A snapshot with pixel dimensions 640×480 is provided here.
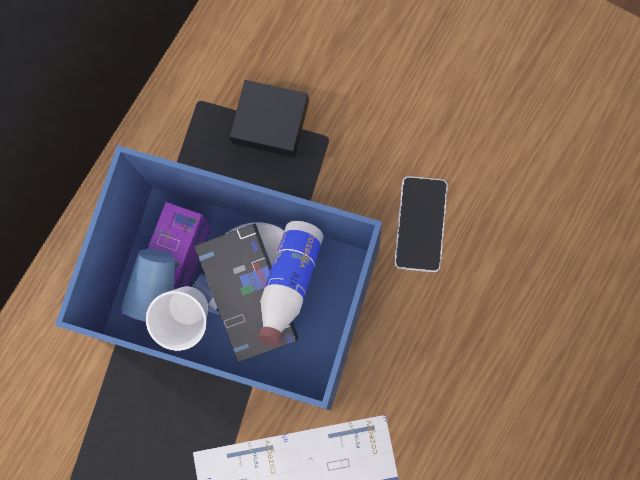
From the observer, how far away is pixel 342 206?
1.60 meters

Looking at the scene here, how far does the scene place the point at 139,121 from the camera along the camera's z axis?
5.372 feet

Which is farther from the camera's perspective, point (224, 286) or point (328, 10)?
point (328, 10)

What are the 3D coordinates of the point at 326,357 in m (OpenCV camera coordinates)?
(0.010, 0.180, 1.556)

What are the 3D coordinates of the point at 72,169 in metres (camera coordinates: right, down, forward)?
(-0.521, -0.149, 2.143)

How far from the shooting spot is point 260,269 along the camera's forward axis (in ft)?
4.61

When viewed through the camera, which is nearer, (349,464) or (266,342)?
(266,342)

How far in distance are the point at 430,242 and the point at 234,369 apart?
360 millimetres

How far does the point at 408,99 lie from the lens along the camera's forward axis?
1.63 metres

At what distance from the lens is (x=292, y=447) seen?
5.041ft

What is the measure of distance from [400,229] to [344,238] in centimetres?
9.7

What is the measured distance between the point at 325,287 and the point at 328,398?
0.915 ft

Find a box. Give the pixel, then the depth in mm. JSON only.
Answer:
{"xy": [269, 118], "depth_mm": 1587}

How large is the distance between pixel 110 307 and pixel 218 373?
31.0 centimetres

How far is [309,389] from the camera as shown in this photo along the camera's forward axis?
5.080 ft

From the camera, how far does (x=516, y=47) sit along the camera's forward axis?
1.63 meters

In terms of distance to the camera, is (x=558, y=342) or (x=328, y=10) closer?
(x=558, y=342)

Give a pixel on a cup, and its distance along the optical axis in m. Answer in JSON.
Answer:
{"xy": [148, 281], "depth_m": 1.400}

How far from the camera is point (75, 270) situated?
1374mm
